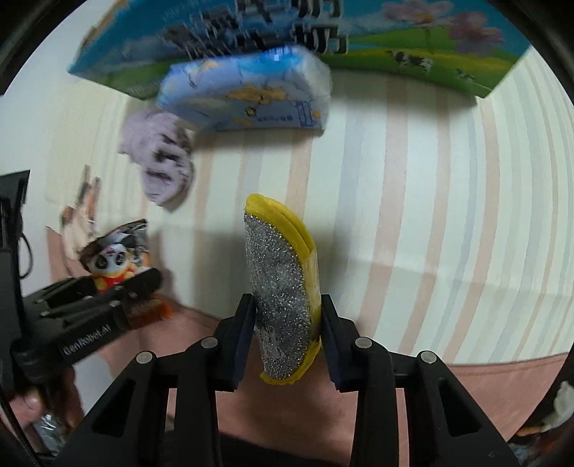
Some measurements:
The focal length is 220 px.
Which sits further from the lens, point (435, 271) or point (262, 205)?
Point (435, 271).
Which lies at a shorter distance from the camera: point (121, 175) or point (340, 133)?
Point (340, 133).
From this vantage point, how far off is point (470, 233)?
~11.3 cm.
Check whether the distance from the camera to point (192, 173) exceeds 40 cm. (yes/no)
No.
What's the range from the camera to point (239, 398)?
~18.3 cm.
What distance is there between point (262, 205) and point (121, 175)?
~21.8 cm.
